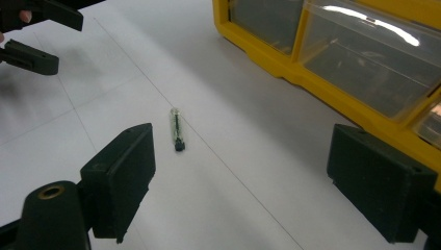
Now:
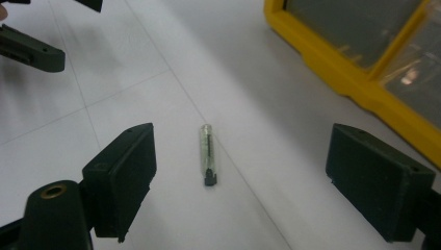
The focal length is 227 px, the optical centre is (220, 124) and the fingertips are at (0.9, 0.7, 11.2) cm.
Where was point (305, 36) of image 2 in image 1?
[247, 39]
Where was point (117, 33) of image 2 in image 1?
[96, 51]
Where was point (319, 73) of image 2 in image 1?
[261, 64]
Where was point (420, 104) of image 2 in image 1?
[329, 75]
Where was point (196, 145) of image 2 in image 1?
[167, 125]
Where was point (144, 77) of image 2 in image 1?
[122, 81]
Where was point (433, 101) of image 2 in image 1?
[335, 71]
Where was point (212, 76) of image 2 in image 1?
[177, 75]
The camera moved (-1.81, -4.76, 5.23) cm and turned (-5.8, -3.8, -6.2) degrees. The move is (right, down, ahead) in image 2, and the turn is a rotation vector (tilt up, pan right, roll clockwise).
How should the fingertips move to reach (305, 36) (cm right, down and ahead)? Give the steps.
In image 1: (247, 39)
Lens distortion: small
With the camera's turn undone = (247, 39) rotated by (5.8, 3.8, 6.2) degrees = (275, 15)
Shift in x = 275 − 305 = -30 px
Pixels from centre = 275 − 220 = 55 px
Depth = (focal length × move right − pixels from centre × move ahead) ÷ shift = (227 × (-1.81) − 55 × 5.23) ÷ (-30) = (-410.87 − 287.65) ÷ (-30) = -698.52 ÷ (-30) = 23.3 cm
Right of the camera = (x − centre x) × depth ÷ focal length = (305 − 220) × 23.3 ÷ 227 = 8.7 cm
Down from the camera = (y − centre y) × depth ÷ focal length = (36 − 124) × 23.3 ÷ 227 = -9.0 cm
Offset = (right, down, depth) − fingertips = (8.7, -9.0, 23.3) − (0.9, 0.7, 11.2) = (7.8, -9.7, 12.1) cm
Would the fingertips close on that exact spot? no
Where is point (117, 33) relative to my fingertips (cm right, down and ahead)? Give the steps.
In image 1: (96, 51)
Lens distortion: small
With the camera's turn undone = (96, 51) rotated by (5.8, 3.8, 6.2) degrees = (120, 15)
Shift in y = 15 − 33 = -18 px
Pixels from centre = 15 − 124 = -109 px
Depth = (focal length × move down − pixels from centre × move ahead) ÷ shift = (227 × (-4.76) − (-109) × 5.23) ÷ (-18) = (-1080.52 − (-570.07)) ÷ (-18) = -510.45 ÷ (-18) = 28.4 cm
Right of the camera ≈ -13.0 cm
Down from the camera ≈ -11.4 cm
Offset = (right, down, depth) − fingertips = (-13.0, -11.4, 28.4) − (0.9, 0.7, 11.2) = (-13.9, -12.1, 17.2) cm
Would the fingertips close on that exact spot? no
